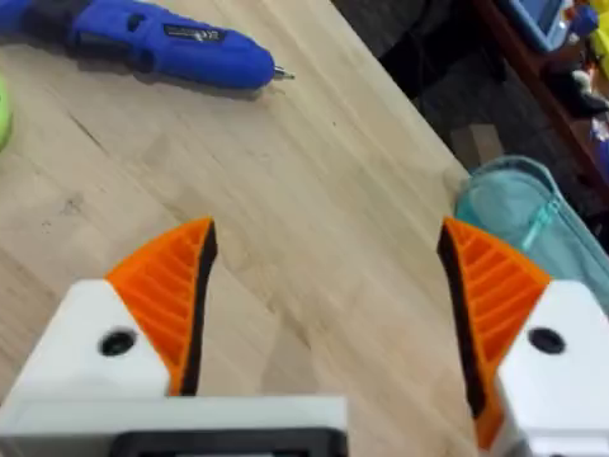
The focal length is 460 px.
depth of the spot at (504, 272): 0.145 metres
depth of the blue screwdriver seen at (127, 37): 0.204 metres
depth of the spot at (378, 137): 0.336 metres
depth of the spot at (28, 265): 0.196 metres
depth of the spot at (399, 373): 0.370 metres
